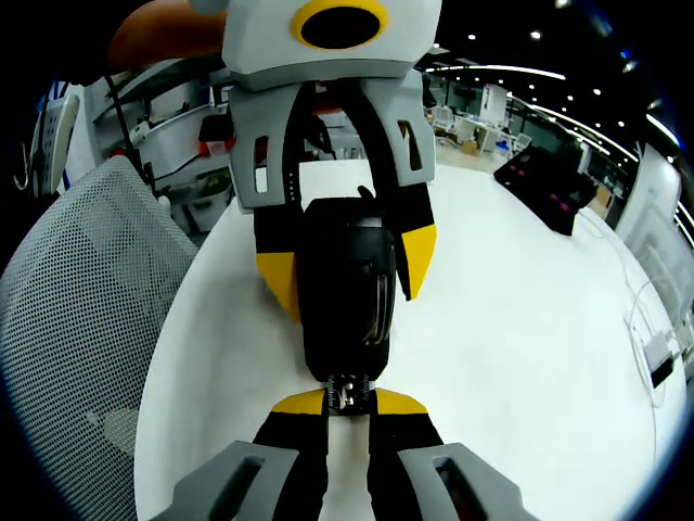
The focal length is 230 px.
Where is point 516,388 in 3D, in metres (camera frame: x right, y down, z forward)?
(0.119, 0.080, 0.116)

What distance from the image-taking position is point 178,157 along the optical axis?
0.82 meters

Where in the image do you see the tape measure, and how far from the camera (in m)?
(348,287), 0.095 m

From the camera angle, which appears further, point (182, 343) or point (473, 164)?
point (473, 164)

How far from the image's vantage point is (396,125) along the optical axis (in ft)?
0.30

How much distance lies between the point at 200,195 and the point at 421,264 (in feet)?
4.87

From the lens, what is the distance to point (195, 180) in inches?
48.74

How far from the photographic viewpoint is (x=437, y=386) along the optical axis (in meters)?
0.13

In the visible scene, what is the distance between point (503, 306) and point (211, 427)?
0.24 m

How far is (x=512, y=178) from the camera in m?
0.38

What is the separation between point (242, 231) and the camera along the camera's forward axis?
0.25 meters

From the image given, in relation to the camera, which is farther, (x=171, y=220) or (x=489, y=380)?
(x=171, y=220)

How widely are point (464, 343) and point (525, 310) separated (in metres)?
0.08

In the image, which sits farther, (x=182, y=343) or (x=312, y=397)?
(x=182, y=343)

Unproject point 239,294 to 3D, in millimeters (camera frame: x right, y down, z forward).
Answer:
(-94, 16, 181)

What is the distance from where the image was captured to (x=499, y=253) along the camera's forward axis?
0.22m

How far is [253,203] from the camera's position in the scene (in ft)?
0.33

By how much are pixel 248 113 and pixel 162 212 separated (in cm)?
21.3
